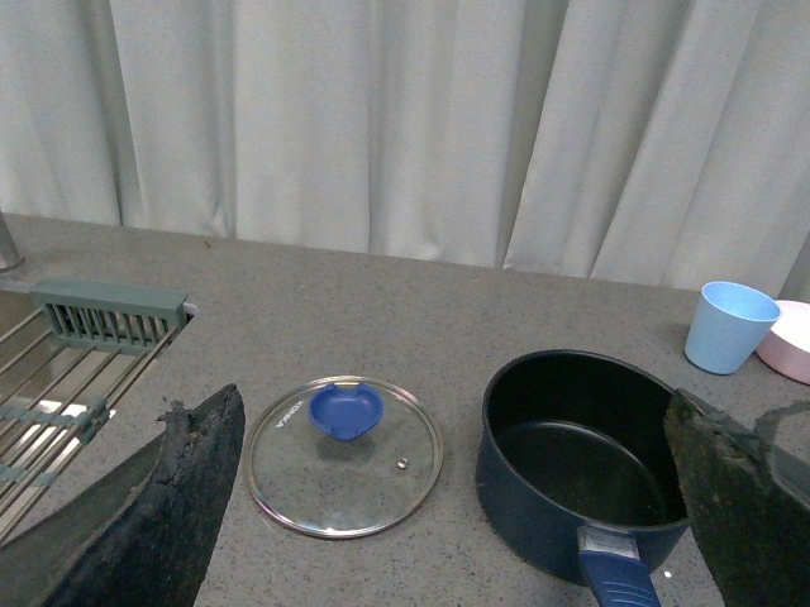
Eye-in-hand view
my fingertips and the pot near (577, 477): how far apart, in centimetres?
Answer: approx. 37.1 cm
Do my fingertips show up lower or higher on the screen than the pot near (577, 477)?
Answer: higher
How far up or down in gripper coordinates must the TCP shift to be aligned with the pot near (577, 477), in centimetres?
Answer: 26.6 cm down
